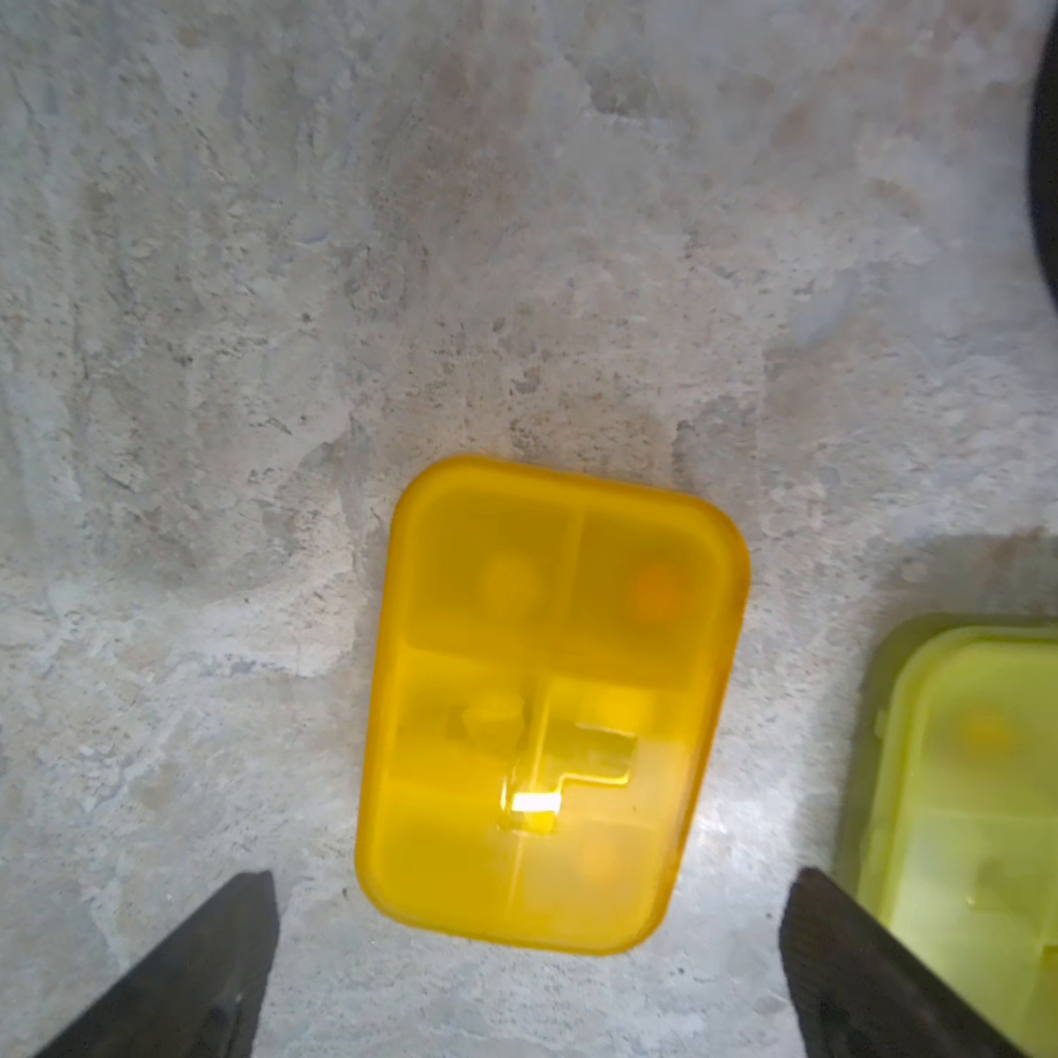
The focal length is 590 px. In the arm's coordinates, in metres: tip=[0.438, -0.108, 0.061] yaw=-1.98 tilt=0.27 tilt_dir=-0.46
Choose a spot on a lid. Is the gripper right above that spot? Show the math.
Lid: pixel (562, 585)
Going straight down, the gripper lands at: (528, 790)
Offset right in the image ≈ 0.007 m
Offset up in the image ≈ 0.040 m
Image right, in the arm's axes = (cos(yaw), sin(yaw)) = (cos(-1.98), sin(-1.98)) = (-0.398, -0.917)
Image up, in the arm's axes = (-sin(yaw), cos(yaw)) = (0.917, -0.398)
Move = offset right * image right + offset up * image up = 0.007 * (-0.398, -0.917) + 0.040 * (0.917, -0.398) = (0.034, -0.022) m
New position = tip + move = (0.438, -0.108) + (0.034, -0.022) = (0.472, -0.130) m
Distance to move = sqrt(0.034^2 + (-0.022)^2) = 0.040 m
Lined up (within 0.02 m)? 0.040 >= 0.02, so no
